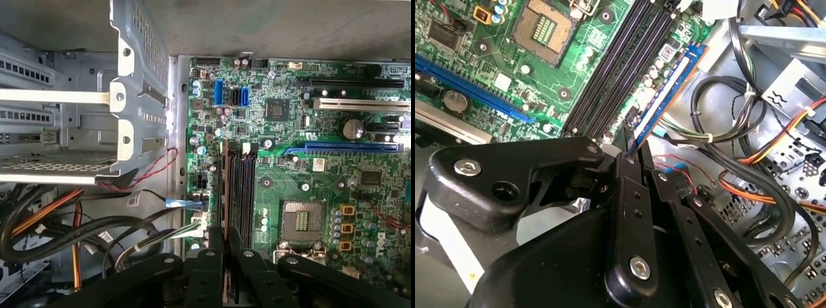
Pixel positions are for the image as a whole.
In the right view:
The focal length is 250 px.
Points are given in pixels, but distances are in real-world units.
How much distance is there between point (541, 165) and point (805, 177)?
0.847 feet

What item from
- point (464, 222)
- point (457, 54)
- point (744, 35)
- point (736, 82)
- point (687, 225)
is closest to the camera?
point (464, 222)

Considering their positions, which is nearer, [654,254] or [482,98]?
[654,254]

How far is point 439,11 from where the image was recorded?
0.199 meters

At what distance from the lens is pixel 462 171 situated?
0.066 meters

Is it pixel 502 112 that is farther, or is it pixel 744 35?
pixel 502 112

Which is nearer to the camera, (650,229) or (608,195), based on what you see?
(650,229)

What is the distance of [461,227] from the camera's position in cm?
6.4

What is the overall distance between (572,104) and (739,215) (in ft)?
0.730

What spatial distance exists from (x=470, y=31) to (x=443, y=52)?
3.2cm

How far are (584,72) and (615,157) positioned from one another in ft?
0.414

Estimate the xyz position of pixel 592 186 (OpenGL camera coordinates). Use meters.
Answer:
(-0.012, -0.014, -0.111)

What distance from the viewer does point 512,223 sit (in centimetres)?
6.8

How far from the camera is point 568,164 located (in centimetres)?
9.6

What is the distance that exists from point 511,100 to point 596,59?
8.7 cm

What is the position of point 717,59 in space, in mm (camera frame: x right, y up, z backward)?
(88, 85, -228)

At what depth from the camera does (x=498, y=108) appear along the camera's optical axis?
0.755 ft

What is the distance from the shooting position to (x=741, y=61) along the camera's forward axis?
18.8 cm

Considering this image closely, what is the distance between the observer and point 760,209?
0.266 m

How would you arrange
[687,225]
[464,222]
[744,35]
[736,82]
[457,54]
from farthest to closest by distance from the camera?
[736,82] > [457,54] > [744,35] > [687,225] > [464,222]

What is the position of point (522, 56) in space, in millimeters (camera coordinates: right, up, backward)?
(-83, 84, -217)

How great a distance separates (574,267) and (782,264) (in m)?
0.232

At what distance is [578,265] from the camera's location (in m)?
0.064
